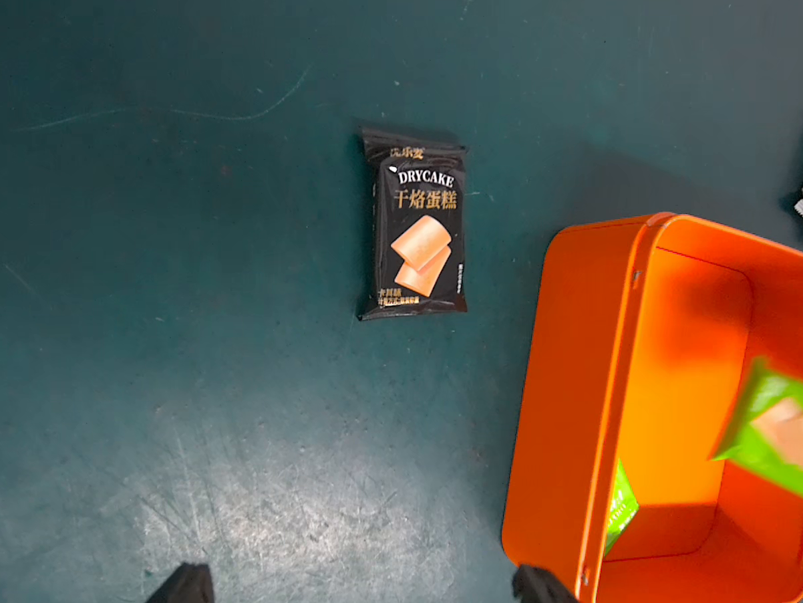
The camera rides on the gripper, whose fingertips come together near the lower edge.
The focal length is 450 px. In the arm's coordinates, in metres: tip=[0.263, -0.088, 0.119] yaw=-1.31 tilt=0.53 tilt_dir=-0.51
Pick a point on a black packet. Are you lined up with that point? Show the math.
Black packet: pixel (417, 192)
Spot straight below the gripper: (272, 443)
Error right in the image ≈ 0.061 m
Error up in the image ≈ 0.100 m
Image right, in the arm's axes = (cos(yaw), sin(yaw)) = (cos(-1.31), sin(-1.31)) = (0.258, -0.966)
Image up, in the arm's axes = (-sin(yaw), cos(yaw)) = (0.966, 0.258)
Move = error right · image right + error up · image up = 0.061 · (0.258, -0.966) + 0.100 · (0.966, 0.258) = (0.112, -0.033) m
Target = tip + move = (0.263, -0.088) + (0.112, -0.033) = (0.375, -0.121) m
Length of the move = √(0.112² + (-0.033)²) = 0.117 m
Lined up (within 0.02 m)? 0.117 ≥ 0.02, so no
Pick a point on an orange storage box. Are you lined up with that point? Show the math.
Orange storage box: pixel (671, 295)
Spot straight below the gripper: (272, 443)
Error right in the image ≈ 0.241 m
Error up in the image ≈ 0.058 m
Image right, in the arm's axes = (cos(yaw), sin(yaw)) = (cos(-1.31), sin(-1.31)) = (0.258, -0.966)
Image up, in the arm's axes = (-sin(yaw), cos(yaw)) = (0.966, 0.258)
Move = error right · image right + error up · image up = 0.241 · (0.258, -0.966) + 0.058 · (0.966, 0.258) = (0.118, -0.218) m
Target = tip + move = (0.263, -0.088) + (0.118, -0.218) = (0.381, -0.306) m
Length of the move = √(0.118² + (-0.218)²) = 0.248 m
Lined up (within 0.02 m)? 0.248 ≥ 0.02, so no
